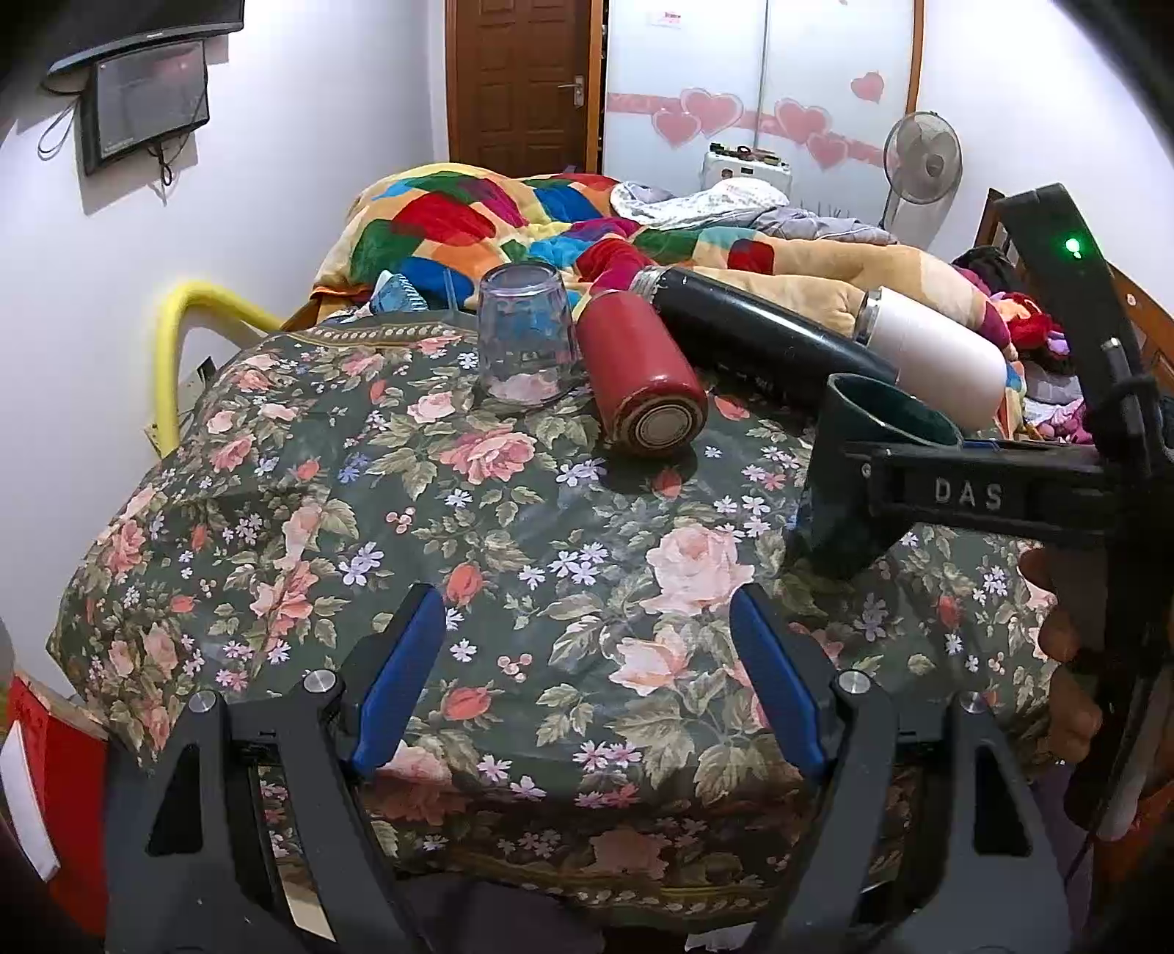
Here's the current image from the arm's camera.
Figure out whether the white flask near (932, 357) or the colourful quilt near (514, 221) is nearer the camera. The white flask
Check whether the width of the red flask near (646, 382) is under 10 cm. Yep
Where along the depth axis is the black flask near (764, 342), counting from the camera? Use cm. 27.7 cm
Which has more distance from the camera: the cup near (863, 478) or the floral cloth near (514, 551)? The floral cloth
What is the depth value of the red flask near (646, 382)? Use cm. 22.9 cm
